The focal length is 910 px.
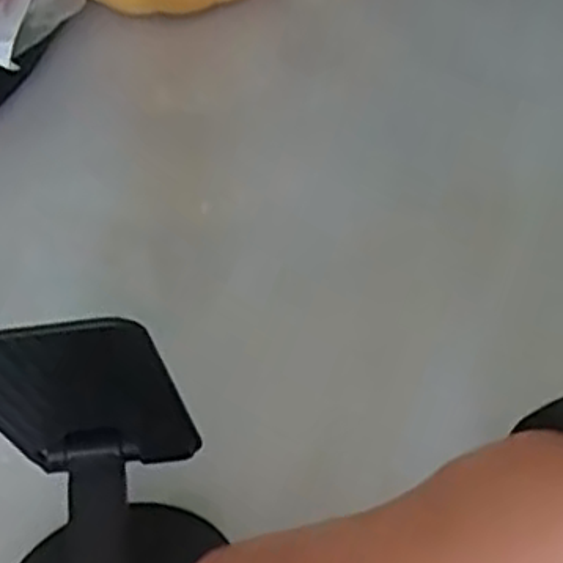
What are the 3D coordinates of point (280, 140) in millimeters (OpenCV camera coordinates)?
(0, -100, 647)

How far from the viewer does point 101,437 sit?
0.326 metres

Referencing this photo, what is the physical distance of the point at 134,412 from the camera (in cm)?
31.6

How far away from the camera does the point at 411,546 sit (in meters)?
0.257

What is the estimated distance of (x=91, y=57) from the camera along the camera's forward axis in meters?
0.642

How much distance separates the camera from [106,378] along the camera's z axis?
0.964ft

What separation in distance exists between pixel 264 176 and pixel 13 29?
0.689 ft

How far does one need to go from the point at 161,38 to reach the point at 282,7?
92 millimetres

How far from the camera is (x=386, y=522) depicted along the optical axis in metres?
0.263

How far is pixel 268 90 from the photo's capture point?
0.617 m

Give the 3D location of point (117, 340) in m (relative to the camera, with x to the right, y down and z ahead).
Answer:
(-0.049, 0.018, 0.273)

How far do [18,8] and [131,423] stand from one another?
13.64 inches

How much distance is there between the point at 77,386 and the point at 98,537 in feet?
0.191

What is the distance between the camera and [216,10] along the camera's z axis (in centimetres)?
64.5

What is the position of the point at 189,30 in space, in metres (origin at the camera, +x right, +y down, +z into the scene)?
(-0.065, -0.180, 0.654)

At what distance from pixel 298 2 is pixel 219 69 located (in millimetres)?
80

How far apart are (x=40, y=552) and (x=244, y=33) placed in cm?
44.0

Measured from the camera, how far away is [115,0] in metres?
0.631
